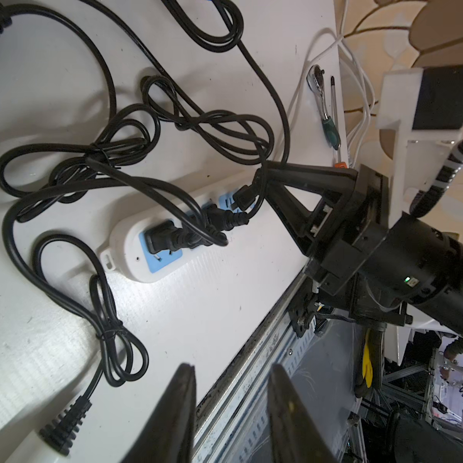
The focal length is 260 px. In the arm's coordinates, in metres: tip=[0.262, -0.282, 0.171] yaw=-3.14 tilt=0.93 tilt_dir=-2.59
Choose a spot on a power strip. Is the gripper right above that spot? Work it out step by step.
Power strip: at (126, 257)
Going straight down, the gripper lands at: (81, 296)
Error right in the picture ~ 0.021 m
Error up in the picture ~ 0.028 m
Picture right, in the arm's axes = (cos(yaw), sin(yaw)) = (cos(-3.14), sin(-3.14)) = (-1.000, -0.002)
Picture up, in the arm's axes = (-sin(yaw), cos(yaw)) = (0.002, -1.000)
Move = error right * picture right + error up * picture up = 0.021 * (-1.000, -0.002) + 0.028 * (0.002, -1.000) = (-0.021, -0.028) m
Goal = tip + move = (0.262, -0.282) + (-0.021, -0.028) = (0.241, -0.310) m
Distance to move = sqrt((-0.021)**2 + (-0.028)**2) = 0.035 m
Lined up (within 0.02 m)? 0.035 >= 0.02, so no
